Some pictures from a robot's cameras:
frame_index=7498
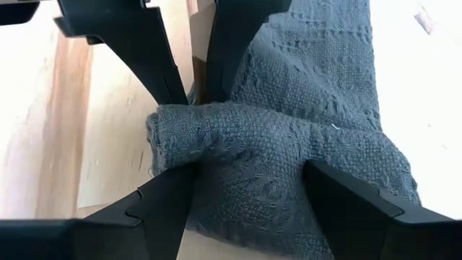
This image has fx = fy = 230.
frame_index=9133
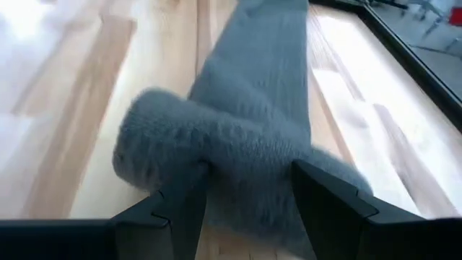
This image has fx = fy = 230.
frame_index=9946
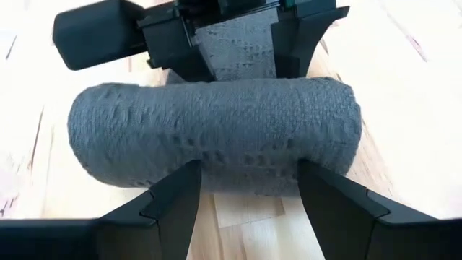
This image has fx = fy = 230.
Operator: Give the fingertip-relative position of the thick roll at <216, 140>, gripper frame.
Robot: 17 mm to the left / 16 mm up / 2 mm back.
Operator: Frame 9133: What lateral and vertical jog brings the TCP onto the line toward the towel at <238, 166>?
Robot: 7 mm to the left / 3 mm up.
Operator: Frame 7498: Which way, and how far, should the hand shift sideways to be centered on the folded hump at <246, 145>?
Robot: 4 mm to the left.
